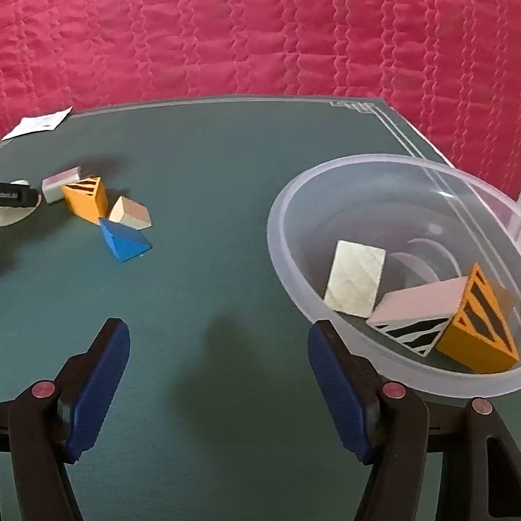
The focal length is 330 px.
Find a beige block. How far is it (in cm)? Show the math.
Position in the image: (131, 214)
Opposite edges: (113, 207), (151, 220)
Apparent size = √((151 - 113)² + (220 - 207)²) = 40 px
Actual size ≈ 3.4 cm
Depth = focal length × actual size / apparent size = 330 × 3.4 / 40 = 28.1 cm
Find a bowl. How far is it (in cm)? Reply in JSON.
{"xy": [436, 219], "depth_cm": 23.7}
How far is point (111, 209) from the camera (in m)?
0.291
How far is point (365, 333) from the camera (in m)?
0.165
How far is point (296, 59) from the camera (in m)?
0.556
